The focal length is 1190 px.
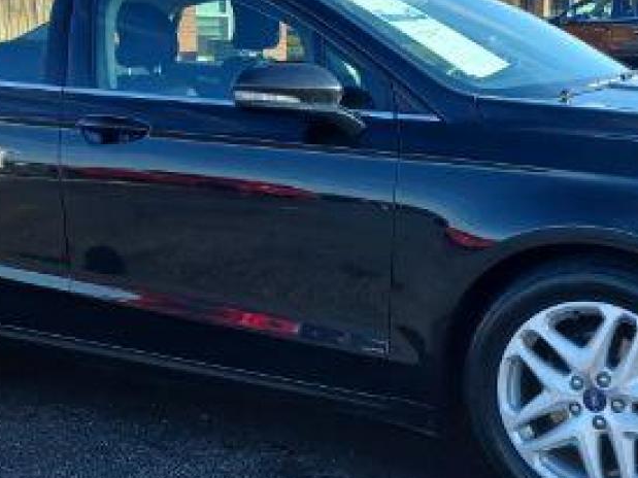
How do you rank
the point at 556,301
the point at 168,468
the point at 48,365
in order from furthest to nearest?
the point at 48,365 > the point at 168,468 > the point at 556,301

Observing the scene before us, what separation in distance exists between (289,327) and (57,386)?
1403 millimetres

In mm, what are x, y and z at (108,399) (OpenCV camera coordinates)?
(-786, 602, 4493)

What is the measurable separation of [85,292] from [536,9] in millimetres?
45714

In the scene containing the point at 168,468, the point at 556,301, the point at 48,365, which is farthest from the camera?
the point at 48,365

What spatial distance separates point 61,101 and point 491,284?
1653 millimetres

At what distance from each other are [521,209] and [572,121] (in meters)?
0.31

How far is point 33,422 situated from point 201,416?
0.60m

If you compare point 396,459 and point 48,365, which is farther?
point 48,365

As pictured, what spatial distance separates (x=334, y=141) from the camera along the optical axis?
352cm

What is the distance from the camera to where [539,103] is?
3.41 metres

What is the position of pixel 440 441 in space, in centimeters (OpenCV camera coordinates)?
(41, 68, 398)

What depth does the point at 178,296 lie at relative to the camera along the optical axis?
385cm

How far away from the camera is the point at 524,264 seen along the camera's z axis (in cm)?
330

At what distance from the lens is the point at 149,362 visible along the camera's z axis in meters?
3.98

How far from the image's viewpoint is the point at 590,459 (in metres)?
3.24

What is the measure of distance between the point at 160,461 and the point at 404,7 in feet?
5.56

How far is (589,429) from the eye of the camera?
323 centimetres

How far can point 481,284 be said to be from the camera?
335 centimetres

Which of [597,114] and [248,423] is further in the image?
[248,423]

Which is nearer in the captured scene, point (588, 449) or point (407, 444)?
point (588, 449)

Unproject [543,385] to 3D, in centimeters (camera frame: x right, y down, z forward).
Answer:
(62, 41, 327)

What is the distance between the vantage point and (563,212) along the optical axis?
3.16 m
